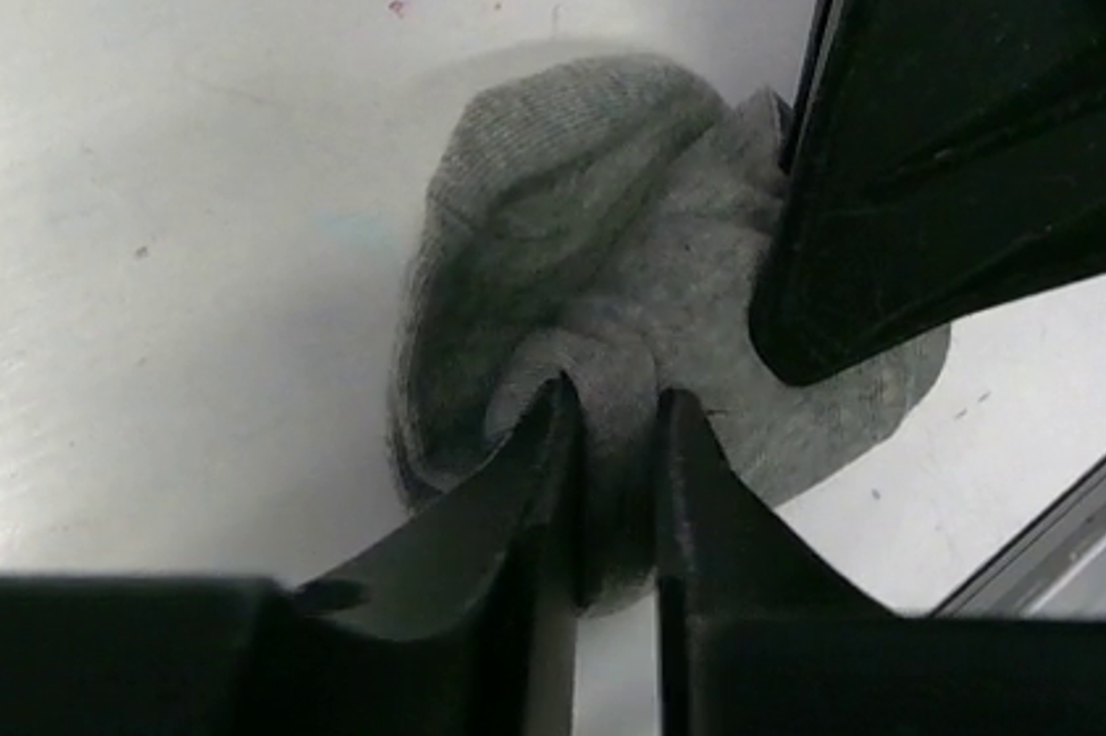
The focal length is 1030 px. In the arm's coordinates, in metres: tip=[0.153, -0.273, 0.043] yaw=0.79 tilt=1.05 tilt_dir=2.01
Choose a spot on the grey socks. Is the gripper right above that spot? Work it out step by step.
Grey socks: pixel (597, 232)
Where the gripper would land: (535, 400)
Offset right in the picture ≈ 0.006 m
Offset up in the picture ≈ 0.028 m
Picture right, in the arm's axes = (cos(yaw), sin(yaw)) = (cos(0.79), sin(0.79)) = (0.704, 0.710)
Picture up, in the arm's axes = (-sin(yaw), cos(yaw)) = (-0.710, 0.704)
Move = offset right * picture right + offset up * picture up = 0.006 * (0.704, 0.710) + 0.028 * (-0.710, 0.704) = (-0.016, 0.024) m
Goal = tip + move = (0.153, -0.273) + (-0.016, 0.024) = (0.137, -0.249) m
Distance to move = sqrt((-0.016)^2 + 0.024^2) = 0.029 m
Lined up (within 0.02 m)? 0.029 >= 0.02, so no
